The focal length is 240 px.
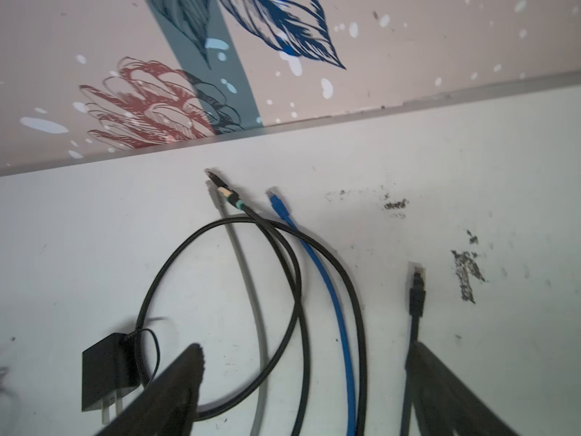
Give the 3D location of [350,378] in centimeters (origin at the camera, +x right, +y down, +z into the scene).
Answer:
(5.1, 12.6, 20.4)

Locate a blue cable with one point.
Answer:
(339,313)

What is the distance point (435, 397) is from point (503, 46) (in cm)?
42.6

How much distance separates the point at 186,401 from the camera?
0.085 m

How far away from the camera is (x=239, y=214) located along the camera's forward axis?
315 mm

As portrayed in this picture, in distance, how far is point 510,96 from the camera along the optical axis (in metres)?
0.308

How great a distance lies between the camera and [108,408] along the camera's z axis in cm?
24.1

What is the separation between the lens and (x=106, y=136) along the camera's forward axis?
452mm

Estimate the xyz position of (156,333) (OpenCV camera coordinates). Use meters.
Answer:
(-0.139, 0.113, 0.267)

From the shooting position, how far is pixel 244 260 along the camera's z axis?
0.932ft

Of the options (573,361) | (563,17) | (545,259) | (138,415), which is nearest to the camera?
(138,415)

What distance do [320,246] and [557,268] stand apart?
0.708 ft

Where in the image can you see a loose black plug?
[417,287]

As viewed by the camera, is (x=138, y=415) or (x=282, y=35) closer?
(x=138, y=415)

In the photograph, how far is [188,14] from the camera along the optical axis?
30.4 centimetres

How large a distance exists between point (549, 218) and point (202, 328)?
0.364 meters

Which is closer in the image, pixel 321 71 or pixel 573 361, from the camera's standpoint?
pixel 573 361

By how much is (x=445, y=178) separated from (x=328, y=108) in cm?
20.4

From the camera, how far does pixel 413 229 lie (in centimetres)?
25.4
